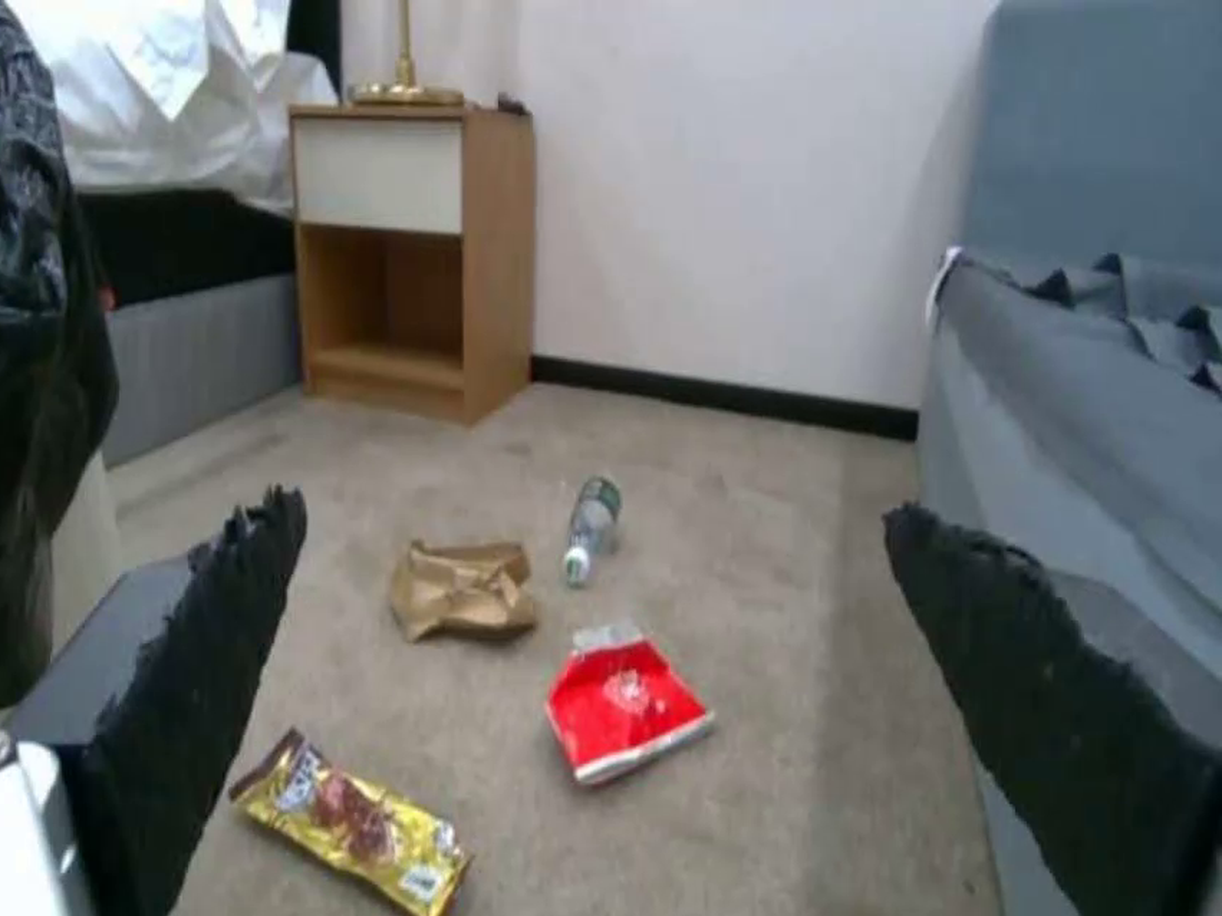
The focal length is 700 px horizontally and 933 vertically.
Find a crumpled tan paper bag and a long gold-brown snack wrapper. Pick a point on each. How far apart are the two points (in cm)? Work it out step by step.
Crumpled tan paper bag: pixel (463, 589), depth ≈ 78.7 cm
Long gold-brown snack wrapper: pixel (351, 824), depth ≈ 55.2 cm
Difference across the image ≈ 13.9 cm
Depth difference = 78.7 − 55.2 = 23.5 cm
Distance = √(difference across the image² + depth difference²) = √(13.9² + 23.5²) = 27.3 cm
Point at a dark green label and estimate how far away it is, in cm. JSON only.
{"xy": [599, 496], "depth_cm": 95.3}
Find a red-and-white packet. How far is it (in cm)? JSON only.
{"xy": [623, 704], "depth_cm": 64.3}
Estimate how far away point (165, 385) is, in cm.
122.2
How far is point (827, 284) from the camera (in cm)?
136.5
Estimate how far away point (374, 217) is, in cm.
134.2
